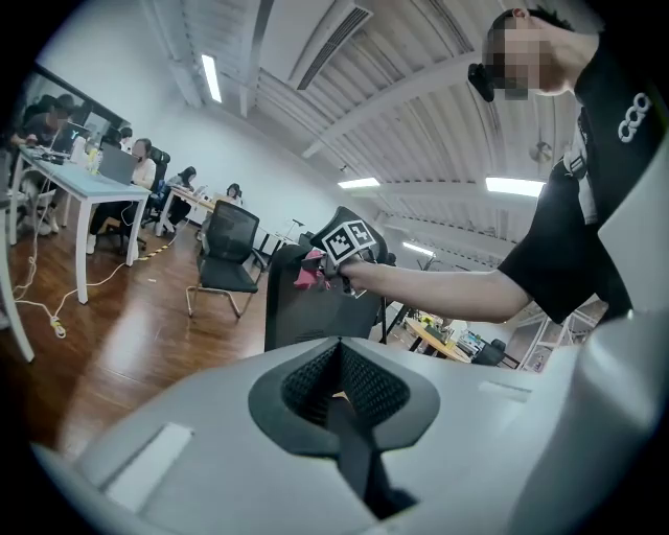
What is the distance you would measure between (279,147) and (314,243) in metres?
4.004

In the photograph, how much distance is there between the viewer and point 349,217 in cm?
51.9

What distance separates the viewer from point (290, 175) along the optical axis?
3.479 m

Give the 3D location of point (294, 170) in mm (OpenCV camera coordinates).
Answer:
(-1070, -2301, 3487)

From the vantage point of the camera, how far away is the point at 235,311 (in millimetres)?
1478

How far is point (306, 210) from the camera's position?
396.2 centimetres

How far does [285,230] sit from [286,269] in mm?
3506

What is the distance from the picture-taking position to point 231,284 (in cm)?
110.4

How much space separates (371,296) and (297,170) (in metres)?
3.946

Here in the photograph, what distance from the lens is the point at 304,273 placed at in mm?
417

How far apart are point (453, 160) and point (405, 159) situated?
832 millimetres

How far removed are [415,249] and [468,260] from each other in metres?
1.673

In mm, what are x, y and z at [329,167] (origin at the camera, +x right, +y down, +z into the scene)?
(-207, -2490, 3699)

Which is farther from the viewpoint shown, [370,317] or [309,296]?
[370,317]

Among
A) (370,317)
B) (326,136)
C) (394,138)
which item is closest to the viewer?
(370,317)

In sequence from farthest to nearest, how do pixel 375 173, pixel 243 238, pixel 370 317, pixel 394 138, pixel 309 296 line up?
pixel 375 173, pixel 394 138, pixel 243 238, pixel 370 317, pixel 309 296

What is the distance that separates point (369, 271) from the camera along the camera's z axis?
12.19 inches

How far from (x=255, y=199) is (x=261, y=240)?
39.17 inches

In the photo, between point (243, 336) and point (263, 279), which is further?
point (263, 279)

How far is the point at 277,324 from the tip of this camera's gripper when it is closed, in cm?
34.7

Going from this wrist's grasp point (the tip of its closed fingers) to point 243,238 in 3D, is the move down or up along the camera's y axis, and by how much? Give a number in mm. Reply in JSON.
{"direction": "up", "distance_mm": 316}

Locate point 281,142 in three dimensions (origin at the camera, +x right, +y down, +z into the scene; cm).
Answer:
(-130.9, -284.5, 304.2)

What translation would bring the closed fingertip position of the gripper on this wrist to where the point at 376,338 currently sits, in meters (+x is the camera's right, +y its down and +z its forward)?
(0.690, 1.272, 2.525)

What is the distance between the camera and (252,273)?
266.8 cm

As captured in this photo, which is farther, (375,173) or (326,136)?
(375,173)

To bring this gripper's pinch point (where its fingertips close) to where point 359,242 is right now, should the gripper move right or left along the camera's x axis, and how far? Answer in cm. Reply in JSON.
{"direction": "right", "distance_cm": 3.4}

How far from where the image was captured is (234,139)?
2.577 meters
